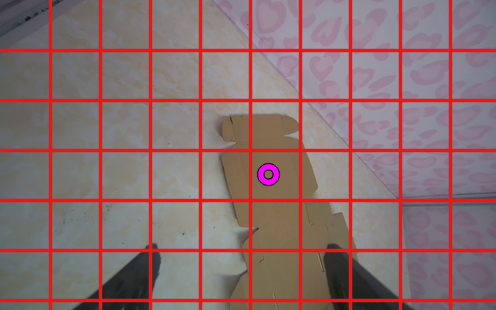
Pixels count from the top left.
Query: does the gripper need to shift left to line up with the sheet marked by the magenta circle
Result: no
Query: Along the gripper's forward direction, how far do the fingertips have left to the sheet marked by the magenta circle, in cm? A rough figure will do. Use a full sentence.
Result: Along the tool axis, the sheet marked by the magenta circle sits beyond the tool tip by 24 cm.
